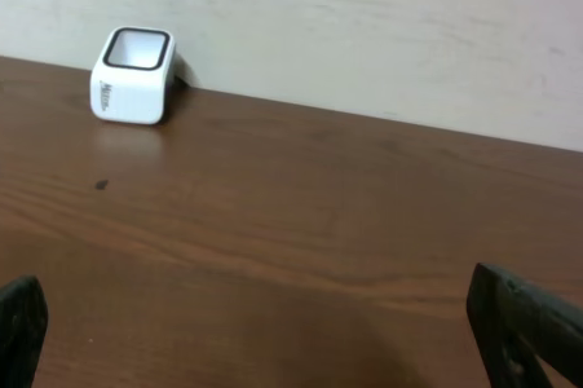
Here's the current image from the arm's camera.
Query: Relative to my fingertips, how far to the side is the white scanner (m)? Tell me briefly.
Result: The side-to-side move that centers the gripper on the white scanner is 0.132 meters left.
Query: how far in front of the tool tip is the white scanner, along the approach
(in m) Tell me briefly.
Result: The axial distance from the jaws to the white scanner is 0.392 meters.
